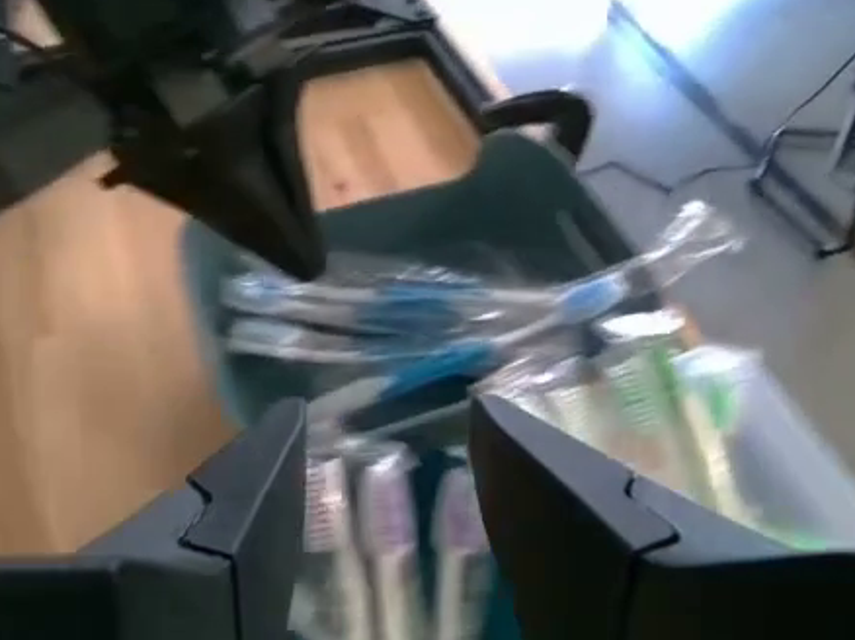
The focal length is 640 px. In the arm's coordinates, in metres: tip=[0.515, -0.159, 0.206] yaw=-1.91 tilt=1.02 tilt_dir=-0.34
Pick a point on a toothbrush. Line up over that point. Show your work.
Toothbrush: pixel (463, 545)
Going straight down, the gripper lands at: (370, 614)
Gap right in the picture ≈ 0.035 m
Gap up in the picture ≈ 0.024 m
Picture right, in the arm's axes = (cos(yaw), sin(yaw)) = (cos(-1.91), sin(-1.91)) = (-0.333, -0.943)
Picture up, in the arm's axes = (-sin(yaw), cos(yaw)) = (0.943, -0.333)
Move = gap right × picture right + gap up × picture up = 0.035 × (-0.333, -0.943) + 0.024 × (0.943, -0.333) = (0.011, -0.041) m
Target = tip + move = (0.515, -0.159) + (0.011, -0.041) = (0.526, -0.200) m
Distance to move = √(0.011² + (-0.041)²) = 0.042 m
Lined up to begin with (within 0.02 m)? 0.042 ≥ 0.02, so no
